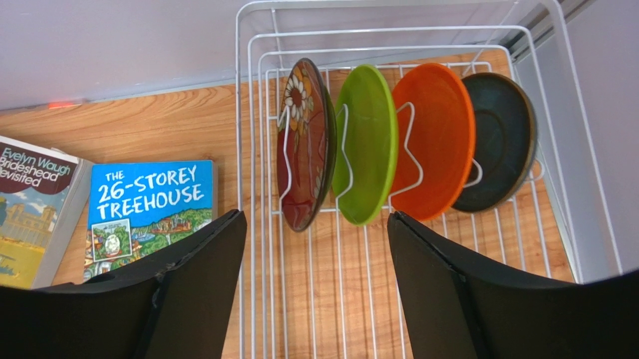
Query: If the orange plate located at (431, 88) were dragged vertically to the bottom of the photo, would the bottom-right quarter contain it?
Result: yes
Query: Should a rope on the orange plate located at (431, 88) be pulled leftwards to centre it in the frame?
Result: yes
